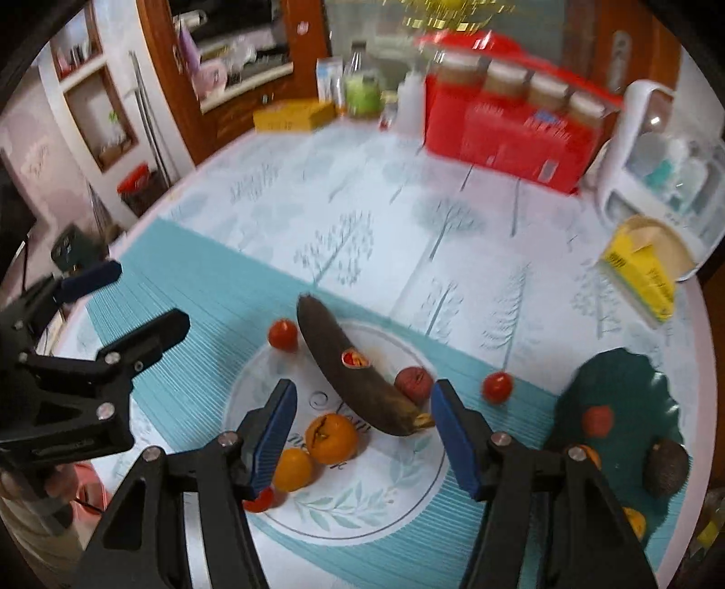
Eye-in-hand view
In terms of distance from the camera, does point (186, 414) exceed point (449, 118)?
nope
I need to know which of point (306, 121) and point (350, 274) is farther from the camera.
point (306, 121)
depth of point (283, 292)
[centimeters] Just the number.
28.4
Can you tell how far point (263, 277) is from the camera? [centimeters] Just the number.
29.6
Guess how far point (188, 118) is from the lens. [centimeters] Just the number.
81.5
